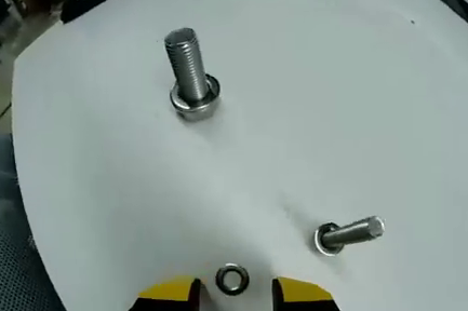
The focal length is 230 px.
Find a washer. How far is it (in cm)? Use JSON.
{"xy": [232, 279], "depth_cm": 12.8}
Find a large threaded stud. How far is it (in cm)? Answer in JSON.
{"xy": [188, 72], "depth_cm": 13.0}
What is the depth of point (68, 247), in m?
0.138
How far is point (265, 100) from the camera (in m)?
0.170
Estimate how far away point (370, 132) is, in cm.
15.7
